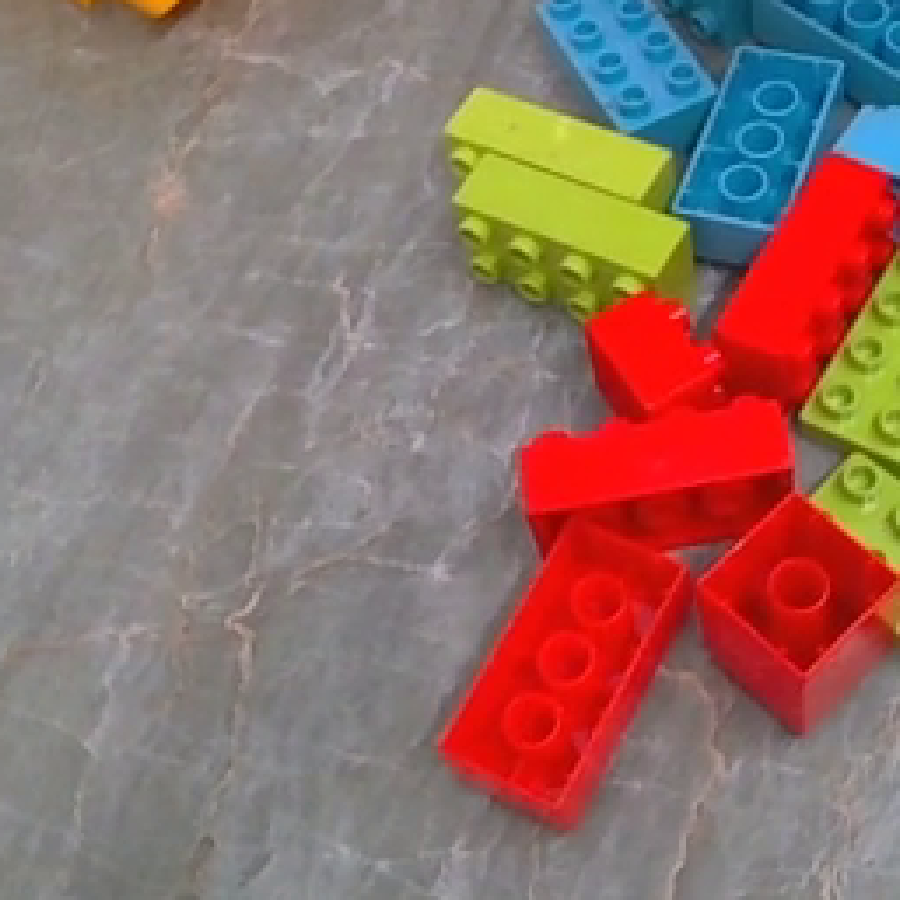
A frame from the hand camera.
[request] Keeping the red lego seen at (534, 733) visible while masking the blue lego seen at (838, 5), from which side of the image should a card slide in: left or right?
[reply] right
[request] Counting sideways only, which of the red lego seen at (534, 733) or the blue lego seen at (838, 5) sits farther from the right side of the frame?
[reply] the red lego
